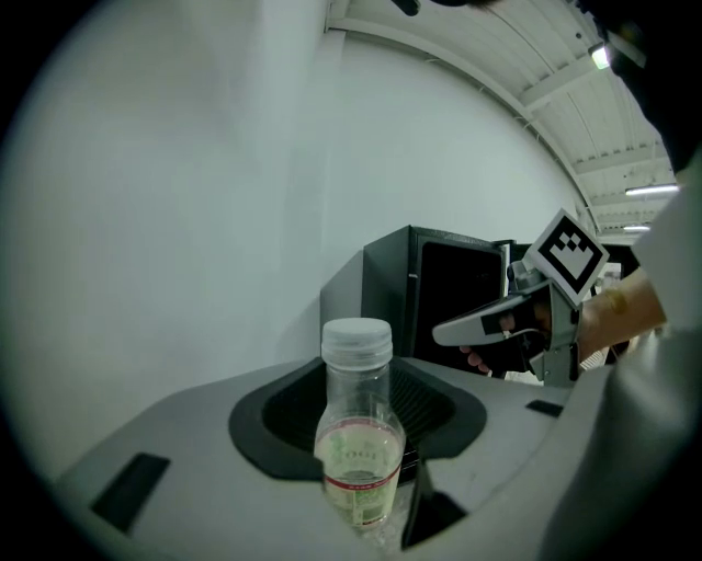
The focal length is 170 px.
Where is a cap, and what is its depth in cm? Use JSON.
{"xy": [354, 343], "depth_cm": 7.9}
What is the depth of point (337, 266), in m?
0.657
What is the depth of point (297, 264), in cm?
55.9
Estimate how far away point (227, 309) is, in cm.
49.4
